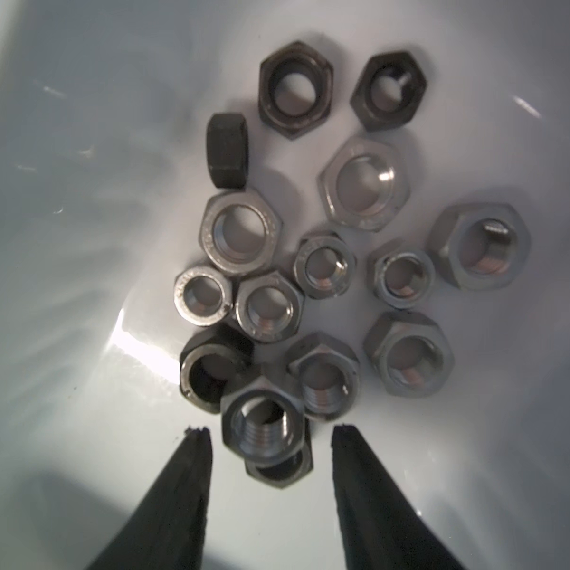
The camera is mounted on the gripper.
If the image were mirrored left-to-right, which side would the dull black nut at 225,137 be on relative to the silver nut at 479,244, right or left?
=> right
If the silver nut at 479,244 were pushed directly toward the centre of the photo, which way would it move in the image, right or left?
=> left
